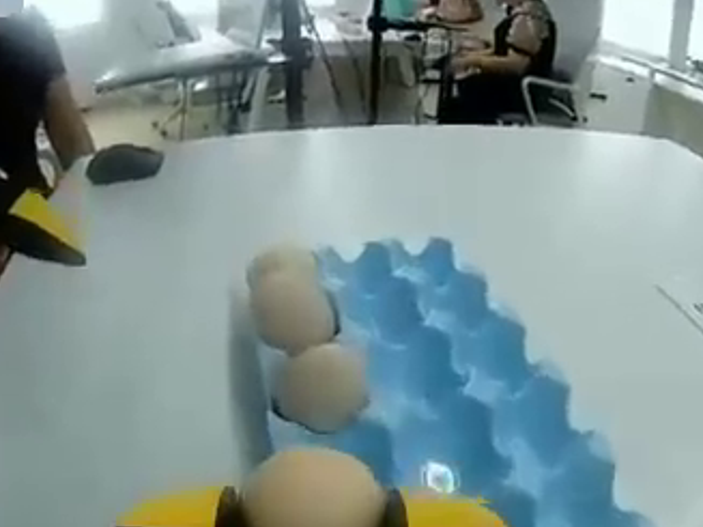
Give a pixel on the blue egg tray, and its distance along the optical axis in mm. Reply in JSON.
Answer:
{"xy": [480, 399], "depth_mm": 193}

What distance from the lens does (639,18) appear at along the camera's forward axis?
13.387 ft

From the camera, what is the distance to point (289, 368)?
0.194 meters

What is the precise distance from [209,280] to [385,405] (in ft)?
0.628

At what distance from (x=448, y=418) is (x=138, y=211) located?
0.365 m

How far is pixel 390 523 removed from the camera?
0.095 metres

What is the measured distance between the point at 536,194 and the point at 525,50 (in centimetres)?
171.5

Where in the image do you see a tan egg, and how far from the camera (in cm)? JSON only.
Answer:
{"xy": [310, 515], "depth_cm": 9.1}

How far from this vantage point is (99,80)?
1.795 feet

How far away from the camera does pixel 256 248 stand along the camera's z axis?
367 millimetres

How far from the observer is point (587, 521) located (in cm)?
15.3

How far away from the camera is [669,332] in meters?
0.294

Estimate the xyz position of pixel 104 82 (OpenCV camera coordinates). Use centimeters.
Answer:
(-35.0, -26.6, 54.6)

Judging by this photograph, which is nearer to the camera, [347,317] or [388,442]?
[388,442]

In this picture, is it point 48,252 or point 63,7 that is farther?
point 63,7

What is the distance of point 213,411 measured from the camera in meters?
0.226

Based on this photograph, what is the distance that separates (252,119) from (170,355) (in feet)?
6.465

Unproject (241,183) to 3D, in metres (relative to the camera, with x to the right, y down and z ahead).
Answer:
(-0.118, -0.087, 0.476)

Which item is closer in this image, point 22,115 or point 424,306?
point 424,306
